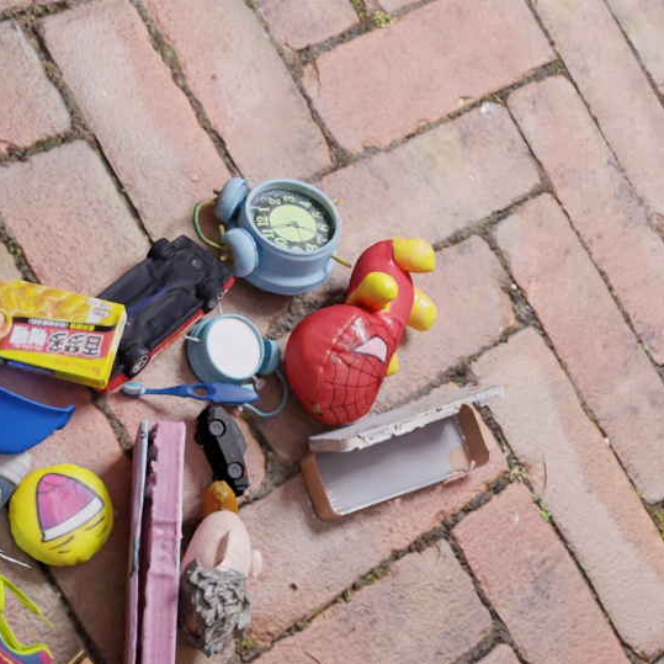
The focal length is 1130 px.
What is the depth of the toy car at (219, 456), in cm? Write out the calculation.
Edge pixels: (203, 409), (244, 493)
Actual size ~ 9.0 cm
Apparent size = sqrt((244 - 203)**2 + (493 - 409)**2) = 93 px
Distance from the camera = focal length * actual size / apparent size = 1130 * 9.0 / 93 = 109.4 cm
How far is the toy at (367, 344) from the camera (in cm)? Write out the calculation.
Edge pixels: (427, 242), (305, 409)
Actual size ~ 21.0 cm
Apparent size = sqrt((427 - 305)**2 + (409 - 242)**2) = 207 px
Distance from the camera = focal length * actual size / apparent size = 1130 * 21.0 / 207 = 114.6 cm
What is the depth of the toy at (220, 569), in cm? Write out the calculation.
Edge pixels: (236, 497), (202, 654)
Actual size ~ 14.5 cm
Apparent size = sqrt((236 - 202)**2 + (654 - 497)**2) = 161 px
Distance from the camera = focal length * actual size / apparent size = 1130 * 14.5 / 161 = 101.8 cm
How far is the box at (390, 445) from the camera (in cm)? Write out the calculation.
Edge pixels: (301, 459), (503, 392)
Actual size ~ 21.9 cm
Apparent size = sqrt((503 - 301)**2 + (459 - 392)**2) = 213 px
Distance from the camera = focal length * actual size / apparent size = 1130 * 21.9 / 213 = 116.2 cm
